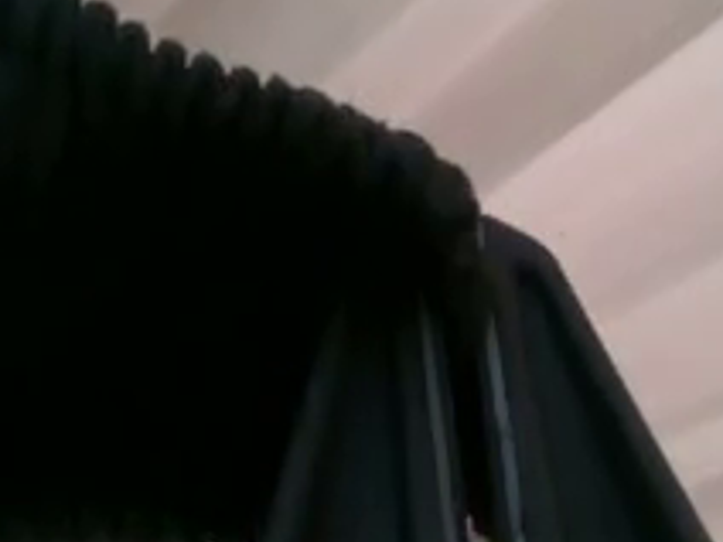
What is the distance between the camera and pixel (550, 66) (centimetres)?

81.0 centimetres or so.

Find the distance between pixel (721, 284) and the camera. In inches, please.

I'd estimate 37.1 inches.

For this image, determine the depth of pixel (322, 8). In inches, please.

I'd say 33.0 inches.

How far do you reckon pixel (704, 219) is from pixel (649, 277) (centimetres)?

roughly 9.1 centimetres

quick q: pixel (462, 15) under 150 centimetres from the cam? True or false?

True.

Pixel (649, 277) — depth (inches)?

About 37.9 inches from the camera.

